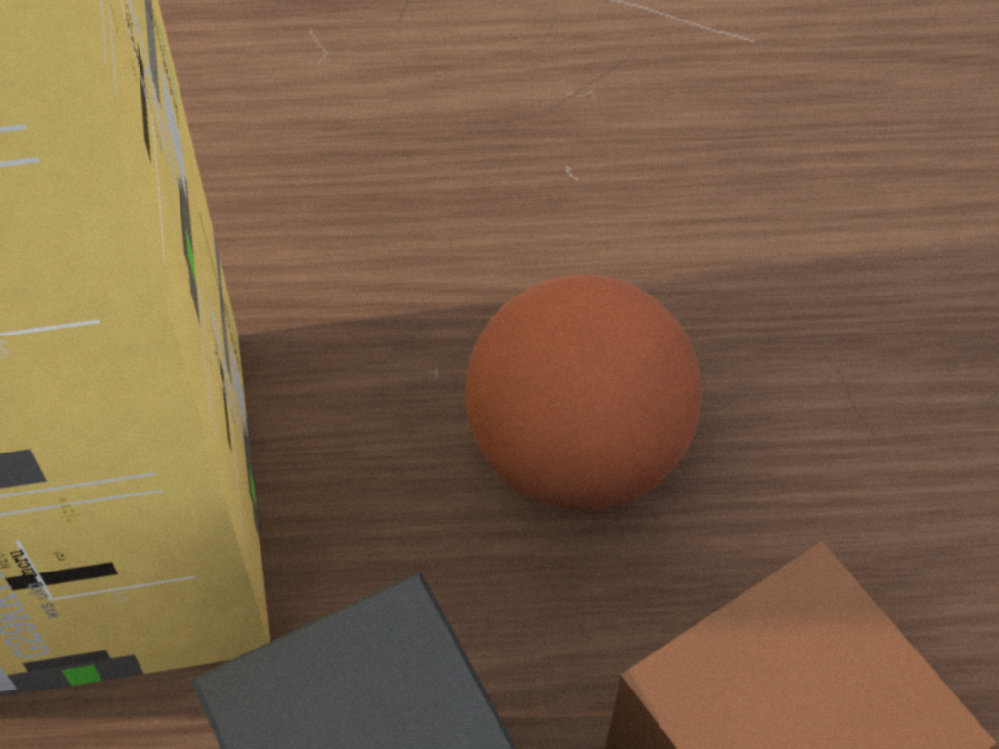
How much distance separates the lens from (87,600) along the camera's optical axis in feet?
0.820

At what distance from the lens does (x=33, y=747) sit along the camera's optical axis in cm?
27.3

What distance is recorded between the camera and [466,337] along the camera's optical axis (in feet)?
1.043

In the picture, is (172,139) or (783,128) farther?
(783,128)

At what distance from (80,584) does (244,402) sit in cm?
6.9

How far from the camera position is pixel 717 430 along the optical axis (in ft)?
1.009

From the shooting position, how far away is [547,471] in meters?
0.271

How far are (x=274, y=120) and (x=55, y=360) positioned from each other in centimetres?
16.4

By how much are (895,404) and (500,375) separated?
87 millimetres

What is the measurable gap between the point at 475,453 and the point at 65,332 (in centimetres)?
12.8

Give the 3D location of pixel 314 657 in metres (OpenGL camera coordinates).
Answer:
(-0.025, -0.039, -0.215)

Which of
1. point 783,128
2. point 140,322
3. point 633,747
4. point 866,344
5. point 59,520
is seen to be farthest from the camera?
point 783,128

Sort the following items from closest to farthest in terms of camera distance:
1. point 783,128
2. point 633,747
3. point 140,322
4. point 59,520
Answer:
point 140,322 < point 59,520 < point 633,747 < point 783,128

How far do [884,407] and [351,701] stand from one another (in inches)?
5.60

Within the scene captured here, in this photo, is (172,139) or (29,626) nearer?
(172,139)

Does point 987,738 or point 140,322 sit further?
point 987,738

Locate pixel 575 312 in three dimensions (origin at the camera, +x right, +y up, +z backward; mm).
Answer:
(13, 11, -270)

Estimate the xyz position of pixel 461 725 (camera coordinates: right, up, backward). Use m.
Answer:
(-0.005, -0.047, -0.211)

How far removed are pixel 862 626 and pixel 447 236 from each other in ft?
0.424

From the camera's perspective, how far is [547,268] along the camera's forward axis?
327 mm

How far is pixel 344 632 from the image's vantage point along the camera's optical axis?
8.56 inches

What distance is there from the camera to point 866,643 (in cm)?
24.2

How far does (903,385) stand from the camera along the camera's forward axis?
313 mm
